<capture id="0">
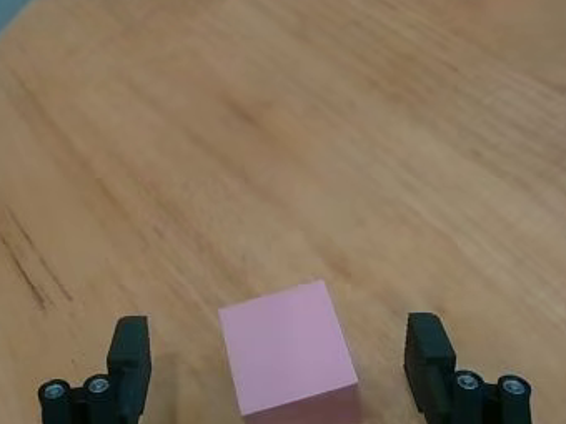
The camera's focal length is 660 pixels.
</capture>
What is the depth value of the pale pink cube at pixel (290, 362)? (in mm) 168mm
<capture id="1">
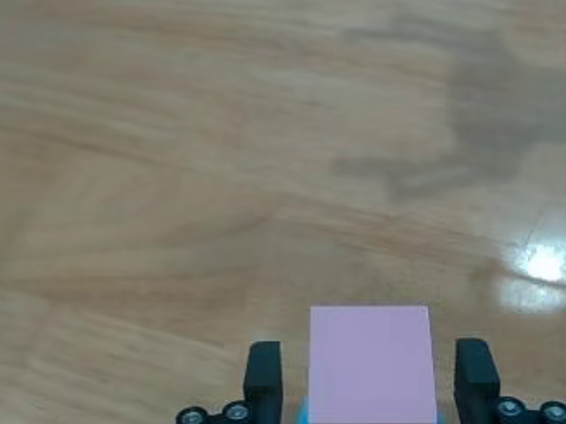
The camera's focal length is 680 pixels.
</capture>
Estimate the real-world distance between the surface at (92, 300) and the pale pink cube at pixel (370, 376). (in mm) 156mm
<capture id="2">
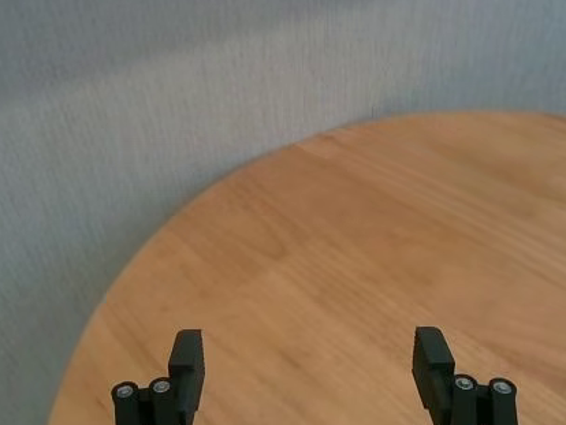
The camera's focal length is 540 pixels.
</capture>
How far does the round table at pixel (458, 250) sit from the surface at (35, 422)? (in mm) 470mm
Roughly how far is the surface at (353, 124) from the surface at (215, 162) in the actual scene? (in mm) 146mm
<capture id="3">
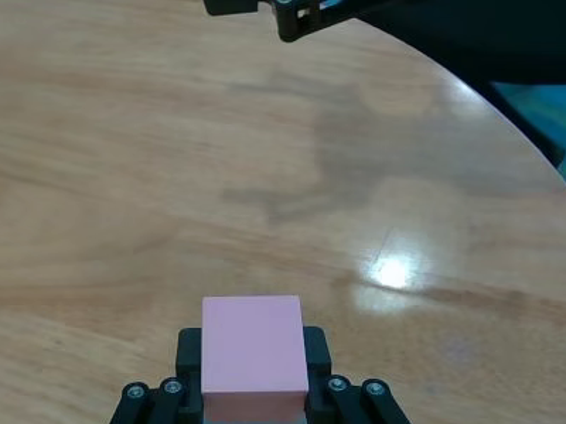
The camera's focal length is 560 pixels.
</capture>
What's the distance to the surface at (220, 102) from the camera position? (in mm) 360mm
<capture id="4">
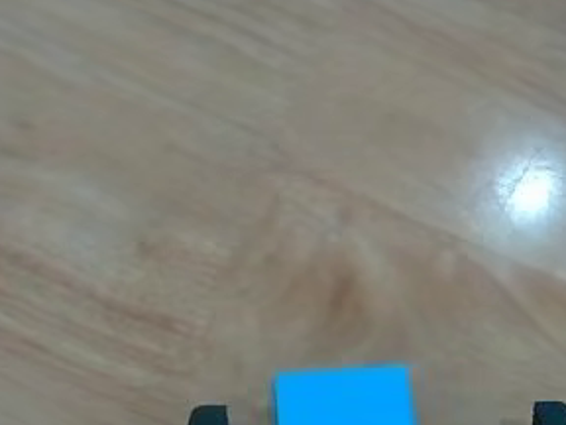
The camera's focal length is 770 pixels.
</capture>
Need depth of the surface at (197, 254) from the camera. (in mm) 215mm
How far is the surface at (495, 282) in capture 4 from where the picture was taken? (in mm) 216mm
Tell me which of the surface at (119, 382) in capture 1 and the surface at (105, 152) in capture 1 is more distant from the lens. The surface at (105, 152) in capture 1
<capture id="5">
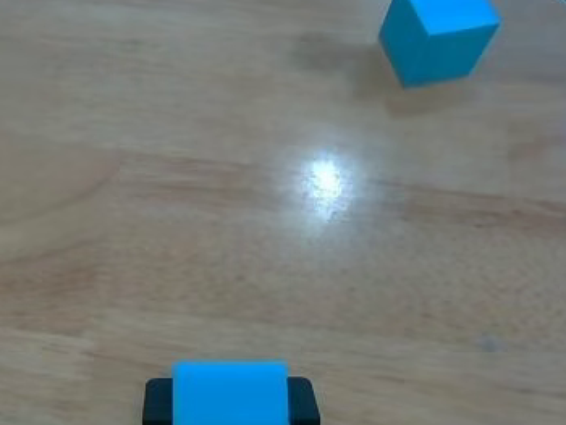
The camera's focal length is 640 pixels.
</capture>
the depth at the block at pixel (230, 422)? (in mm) 156mm
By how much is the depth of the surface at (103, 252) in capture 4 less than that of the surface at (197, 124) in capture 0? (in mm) 49mm
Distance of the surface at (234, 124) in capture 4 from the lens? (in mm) 234mm
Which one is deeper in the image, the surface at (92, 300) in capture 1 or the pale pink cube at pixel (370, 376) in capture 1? The surface at (92, 300) in capture 1
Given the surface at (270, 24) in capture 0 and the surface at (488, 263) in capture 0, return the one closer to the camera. The surface at (488, 263) in capture 0
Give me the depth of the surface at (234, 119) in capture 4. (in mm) 235mm
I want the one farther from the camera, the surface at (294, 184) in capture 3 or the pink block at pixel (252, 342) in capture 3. The surface at (294, 184) in capture 3
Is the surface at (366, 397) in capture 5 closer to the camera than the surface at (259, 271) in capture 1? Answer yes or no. Yes
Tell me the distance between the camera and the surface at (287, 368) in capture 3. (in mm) 158mm
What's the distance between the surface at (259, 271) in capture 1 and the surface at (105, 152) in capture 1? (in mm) 101mm
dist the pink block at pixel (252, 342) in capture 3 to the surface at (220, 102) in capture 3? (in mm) 228mm
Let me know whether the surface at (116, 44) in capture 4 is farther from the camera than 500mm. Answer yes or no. No
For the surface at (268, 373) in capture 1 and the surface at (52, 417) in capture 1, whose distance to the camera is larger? The surface at (52, 417) in capture 1
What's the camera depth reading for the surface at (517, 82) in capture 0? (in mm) 253mm
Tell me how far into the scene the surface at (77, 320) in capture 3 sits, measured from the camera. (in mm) 265mm
